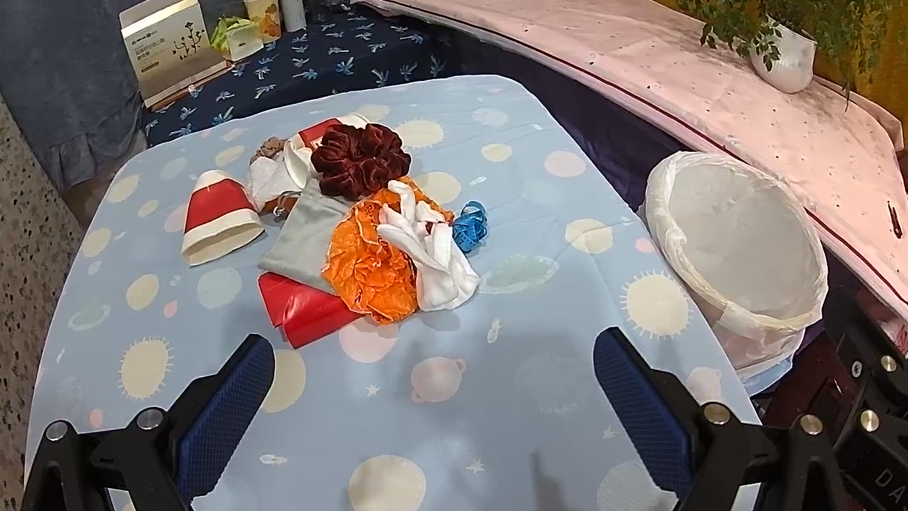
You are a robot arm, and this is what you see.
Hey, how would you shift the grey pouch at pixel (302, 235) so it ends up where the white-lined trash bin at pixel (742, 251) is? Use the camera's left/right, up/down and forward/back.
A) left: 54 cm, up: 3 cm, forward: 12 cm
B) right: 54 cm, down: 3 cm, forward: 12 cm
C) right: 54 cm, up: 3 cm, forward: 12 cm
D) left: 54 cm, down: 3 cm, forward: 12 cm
B) right: 54 cm, down: 3 cm, forward: 12 cm
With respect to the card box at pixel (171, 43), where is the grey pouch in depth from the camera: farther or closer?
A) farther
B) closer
B) closer
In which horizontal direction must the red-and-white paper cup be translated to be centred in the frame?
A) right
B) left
A) right
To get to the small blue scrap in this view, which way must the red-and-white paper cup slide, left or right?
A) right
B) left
A) right
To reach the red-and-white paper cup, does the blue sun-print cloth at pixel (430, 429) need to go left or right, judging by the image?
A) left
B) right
A) left
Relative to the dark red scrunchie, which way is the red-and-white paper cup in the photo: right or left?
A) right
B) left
B) left
